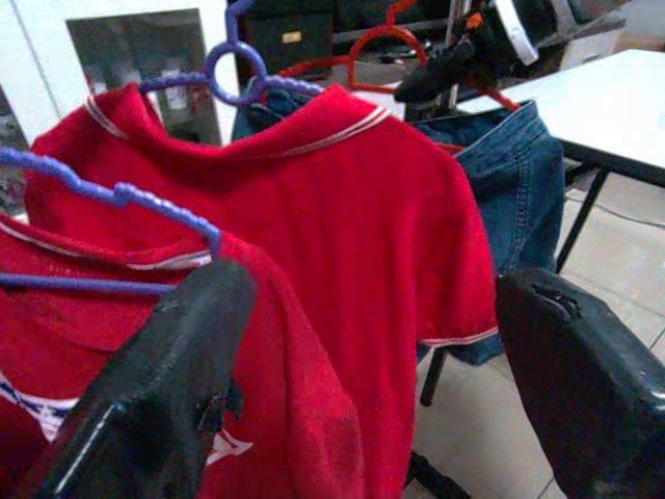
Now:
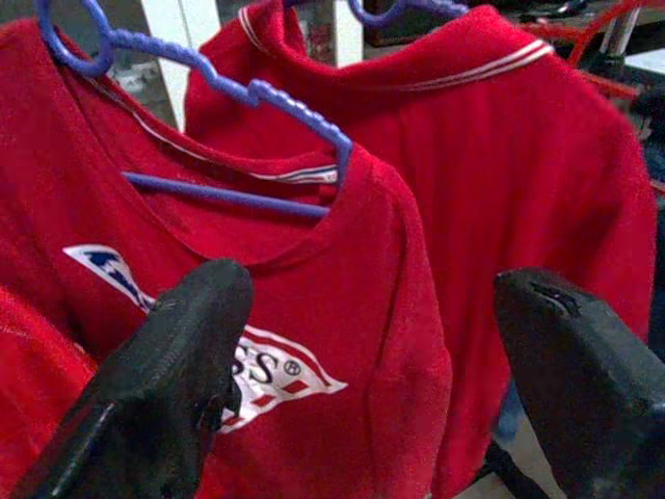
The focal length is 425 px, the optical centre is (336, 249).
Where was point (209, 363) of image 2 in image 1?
on the gripper
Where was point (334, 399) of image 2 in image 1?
[243, 459]
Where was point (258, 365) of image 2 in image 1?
hidden
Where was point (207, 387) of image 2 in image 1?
on the gripper
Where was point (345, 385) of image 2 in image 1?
[251, 444]
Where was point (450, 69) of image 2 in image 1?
[313, 138]
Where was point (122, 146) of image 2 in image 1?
out of view
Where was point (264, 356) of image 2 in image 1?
hidden
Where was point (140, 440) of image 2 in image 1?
on the gripper
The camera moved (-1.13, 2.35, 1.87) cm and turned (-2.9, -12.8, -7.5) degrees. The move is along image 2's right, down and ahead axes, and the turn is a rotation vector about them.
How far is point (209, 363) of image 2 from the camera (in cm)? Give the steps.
Same point in image 1: it moves with the camera, so can't triangulate
Depth ≈ 7.4 cm
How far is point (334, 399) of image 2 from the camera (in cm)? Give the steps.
Same point in image 1: (243, 459)
Lens distortion: small
Without the rotation = (243, 459) rotated by (2.9, 12.8, 7.5) degrees = (316, 420)
Shift in y = 420 − 399 = 21 px
Pixels from centre = 420 − 249 = 171 px
Depth = (focal length × move down − pixels from centre × move ahead) / shift = (425 × 2.35 − 171 × 1.87) / 21 = (998.75 − 319.77) / 21 = 678.98 / 21 = 32.3 cm
